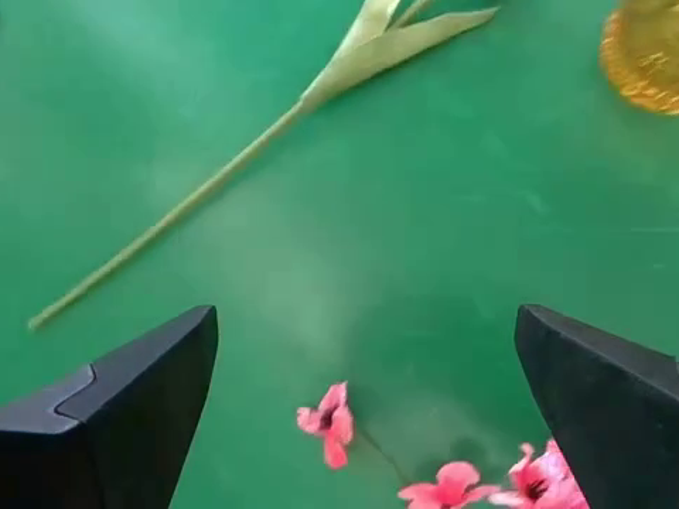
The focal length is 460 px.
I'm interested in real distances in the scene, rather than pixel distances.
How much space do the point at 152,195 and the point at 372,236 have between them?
0.124m

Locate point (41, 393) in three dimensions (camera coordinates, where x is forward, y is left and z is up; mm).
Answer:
(64, 42, -20)

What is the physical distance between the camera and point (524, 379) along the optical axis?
196 millimetres

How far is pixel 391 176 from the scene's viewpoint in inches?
8.62

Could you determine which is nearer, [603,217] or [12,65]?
[603,217]

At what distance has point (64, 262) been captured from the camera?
0.257 meters

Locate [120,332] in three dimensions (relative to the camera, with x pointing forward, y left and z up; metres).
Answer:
(0.244, 0.117, -0.042)

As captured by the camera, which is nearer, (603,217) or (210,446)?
(603,217)

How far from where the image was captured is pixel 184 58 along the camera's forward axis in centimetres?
25.3

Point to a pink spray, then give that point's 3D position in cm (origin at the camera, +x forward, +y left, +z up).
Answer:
[330, 422], at (20.4, 0.4, -7.4)

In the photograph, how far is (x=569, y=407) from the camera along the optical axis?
3.48 inches

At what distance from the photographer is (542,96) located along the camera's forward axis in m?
0.207

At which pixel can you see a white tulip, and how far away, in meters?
(307,98), 0.225 meters

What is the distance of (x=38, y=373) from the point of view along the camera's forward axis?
0.830ft

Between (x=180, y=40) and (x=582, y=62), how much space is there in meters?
0.207

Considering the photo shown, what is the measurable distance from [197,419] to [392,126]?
0.553ft

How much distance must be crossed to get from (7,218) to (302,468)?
0.739 feet

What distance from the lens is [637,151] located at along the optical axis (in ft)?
0.640

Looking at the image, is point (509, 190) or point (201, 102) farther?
point (201, 102)
